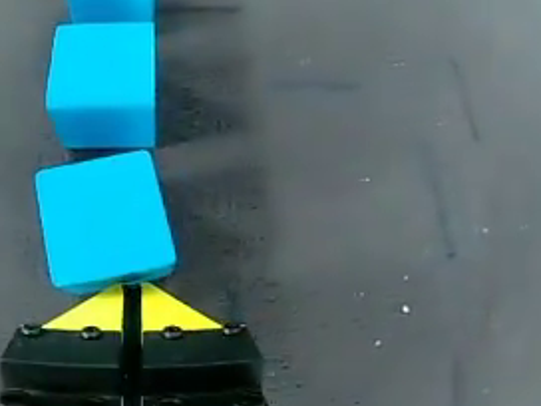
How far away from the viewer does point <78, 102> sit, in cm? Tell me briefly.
Its depth is about 10.0 cm.

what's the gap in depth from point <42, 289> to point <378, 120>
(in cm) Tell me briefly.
Something like 4.5 cm.

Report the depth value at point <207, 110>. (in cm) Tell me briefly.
Around 13.9 cm.

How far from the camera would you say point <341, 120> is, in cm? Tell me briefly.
15.1 cm, roughly.

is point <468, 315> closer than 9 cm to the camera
no

